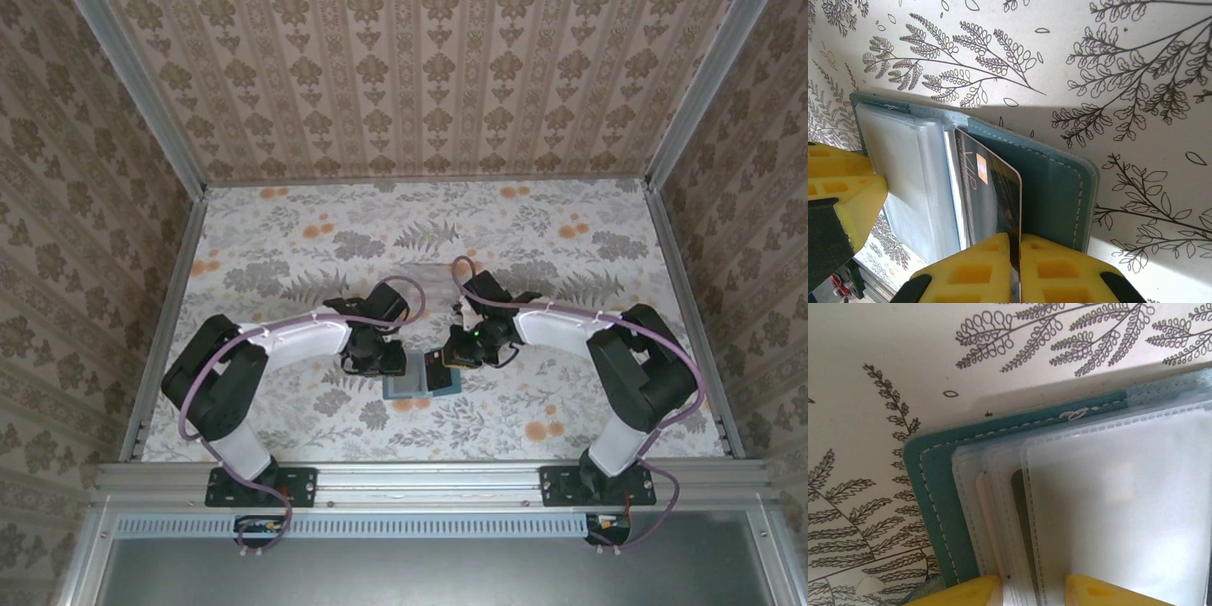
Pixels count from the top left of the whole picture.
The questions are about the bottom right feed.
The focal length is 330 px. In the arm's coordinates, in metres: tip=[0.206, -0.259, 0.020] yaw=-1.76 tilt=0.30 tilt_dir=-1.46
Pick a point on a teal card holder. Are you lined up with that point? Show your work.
Teal card holder: pixel (933, 494)
Spot straight below the gripper: (1032, 589)
Error right in the picture ≈ -0.023 m
Error up in the picture ≈ 0.031 m
Picture right, in the arm's axes = (cos(yaw), sin(yaw)) = (cos(-1.76), sin(-1.76)) = (-0.188, -0.982)
Picture up, in the arm's axes = (-sin(yaw), cos(yaw)) = (0.982, -0.188)
Move = error right · picture right + error up · picture up = -0.023 · (-0.188, -0.982) + 0.031 · (0.982, -0.188) = (0.035, 0.017) m
Goal = tip + move = (0.206, -0.259) + (0.035, 0.017) = (0.241, -0.242) m
Distance to move = √(0.035² + 0.017²) = 0.039 m
Lined up (within 0.02 m)? 0.039 ≥ 0.02, so no
